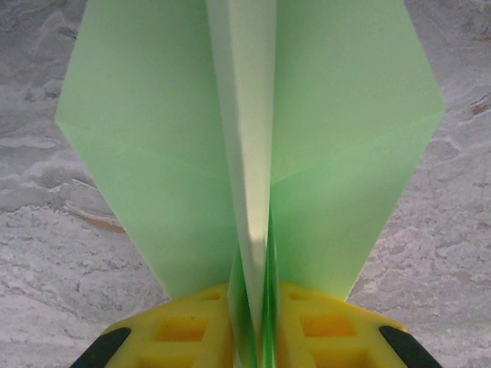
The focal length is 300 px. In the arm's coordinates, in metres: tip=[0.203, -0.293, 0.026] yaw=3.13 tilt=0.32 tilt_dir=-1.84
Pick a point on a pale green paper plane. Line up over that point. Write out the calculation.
Pale green paper plane: pixel (153, 130)
Where the gripper would land: (253, 297)
Gap right in the image ≈ -0.027 m
Gap up in the image ≈ 0.051 m
Image right, in the arm's axes = (cos(yaw), sin(yaw)) = (cos(3.13), sin(3.13)) = (-1.000, 0.012)
Image up, in the arm's axes = (-sin(yaw), cos(yaw)) = (-0.012, -1.000)
Move = gap right * image right + gap up * image up = -0.027 * (-1.000, 0.012) + 0.051 * (-0.012, -1.000) = (0.026, -0.051) m
Target = tip + move = (0.203, -0.293) + (0.026, -0.051) = (0.229, -0.344) m
Length of the move = sqrt(0.026^2 + (-0.051)^2) = 0.057 m
Lined up already (within 0.02 m)? 0.057 >= 0.02, so no
